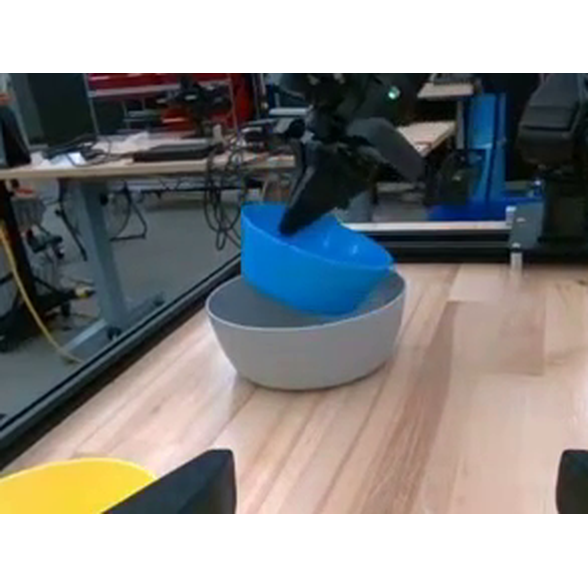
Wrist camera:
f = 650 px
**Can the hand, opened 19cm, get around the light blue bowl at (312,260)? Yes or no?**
yes

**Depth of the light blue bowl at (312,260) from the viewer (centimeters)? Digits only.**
46.2

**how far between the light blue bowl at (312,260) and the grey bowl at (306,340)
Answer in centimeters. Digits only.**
5.7

